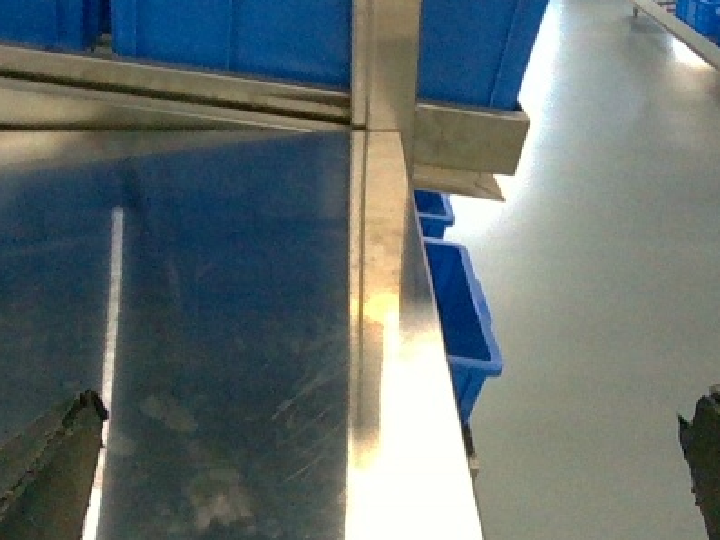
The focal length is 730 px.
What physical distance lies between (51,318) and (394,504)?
10.00 inches

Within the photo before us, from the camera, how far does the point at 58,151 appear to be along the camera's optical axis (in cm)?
67.8

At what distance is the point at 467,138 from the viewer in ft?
2.619

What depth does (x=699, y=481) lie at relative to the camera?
0.320 ft

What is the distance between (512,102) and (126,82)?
416 mm

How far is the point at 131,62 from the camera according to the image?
2.439 feet

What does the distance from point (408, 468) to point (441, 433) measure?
0.099 feet

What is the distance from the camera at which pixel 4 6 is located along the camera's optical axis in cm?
78.6

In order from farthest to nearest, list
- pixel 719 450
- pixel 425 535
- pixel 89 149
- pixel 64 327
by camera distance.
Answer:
pixel 89 149 → pixel 64 327 → pixel 425 535 → pixel 719 450

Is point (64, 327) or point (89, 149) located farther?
point (89, 149)

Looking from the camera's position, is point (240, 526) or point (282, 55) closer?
point (240, 526)

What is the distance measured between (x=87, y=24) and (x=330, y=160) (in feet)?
1.184

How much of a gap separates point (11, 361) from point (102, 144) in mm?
327

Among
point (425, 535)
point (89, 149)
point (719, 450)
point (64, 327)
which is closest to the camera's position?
point (719, 450)

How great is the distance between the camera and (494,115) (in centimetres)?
78.9

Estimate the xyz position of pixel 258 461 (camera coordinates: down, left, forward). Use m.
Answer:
(0.096, 0.051, 0.364)

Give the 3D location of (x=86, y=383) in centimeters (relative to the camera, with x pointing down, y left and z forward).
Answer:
(6.5, 15.6, 40.8)

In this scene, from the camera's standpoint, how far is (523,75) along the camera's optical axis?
0.787m

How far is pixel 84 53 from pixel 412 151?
359 millimetres

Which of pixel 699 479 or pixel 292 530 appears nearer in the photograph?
pixel 699 479

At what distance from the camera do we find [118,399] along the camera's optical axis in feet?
1.305

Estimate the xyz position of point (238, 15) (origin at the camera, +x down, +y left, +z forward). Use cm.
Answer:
(-26.7, 12.8, 74.8)

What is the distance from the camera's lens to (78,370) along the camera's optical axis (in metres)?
0.417
